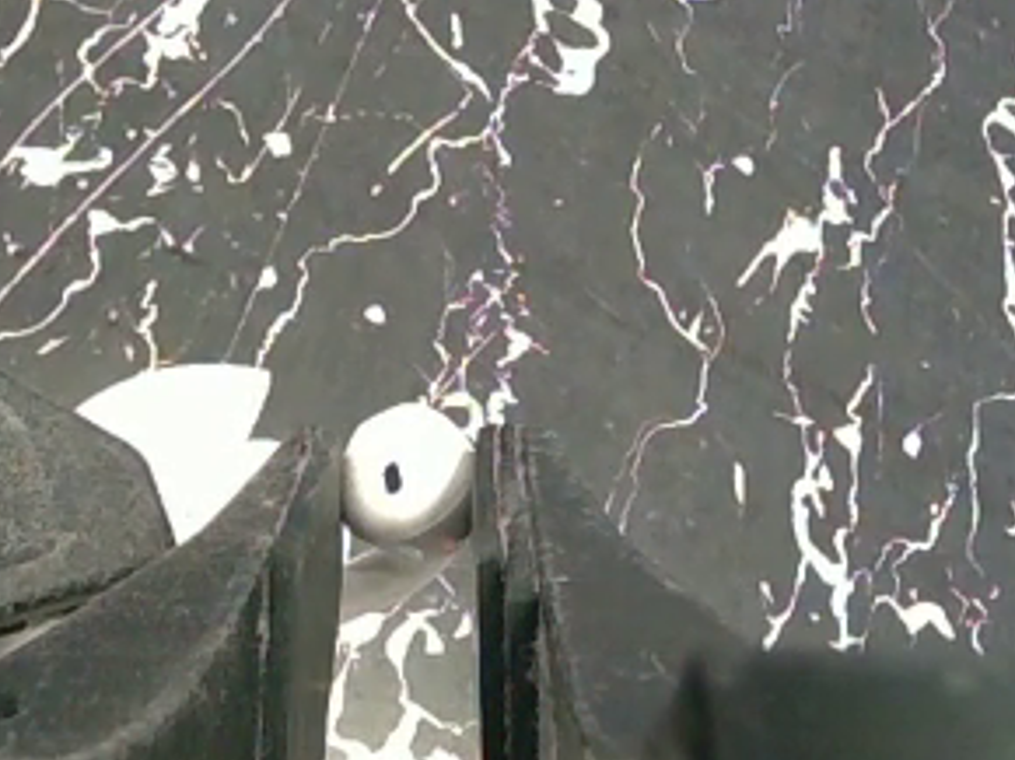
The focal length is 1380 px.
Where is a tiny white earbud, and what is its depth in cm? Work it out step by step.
Pixel: (407, 460)
Endpoints: (407, 404), (407, 544)
Apparent span = 544 - 404 = 140 px
Actual span: about 1.6 cm
Depth = focal length * actual span / apparent span = 1380 * 1.6 / 140 = 15.8 cm
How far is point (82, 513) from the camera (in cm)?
12.4
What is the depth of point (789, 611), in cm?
34.2
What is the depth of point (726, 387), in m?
0.361
